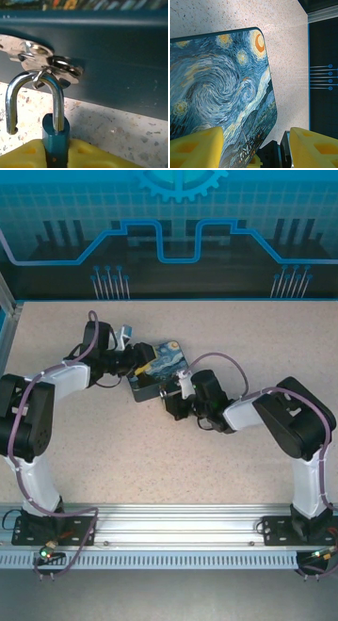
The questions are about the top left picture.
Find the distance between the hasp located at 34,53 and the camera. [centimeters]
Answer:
5.8 cm.
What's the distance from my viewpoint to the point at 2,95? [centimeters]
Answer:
13.2 cm.
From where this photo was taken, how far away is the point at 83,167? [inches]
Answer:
2.8 in.
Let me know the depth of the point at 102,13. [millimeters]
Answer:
41 mm.
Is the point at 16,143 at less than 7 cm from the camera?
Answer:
No.
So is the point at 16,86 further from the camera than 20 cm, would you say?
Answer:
No.
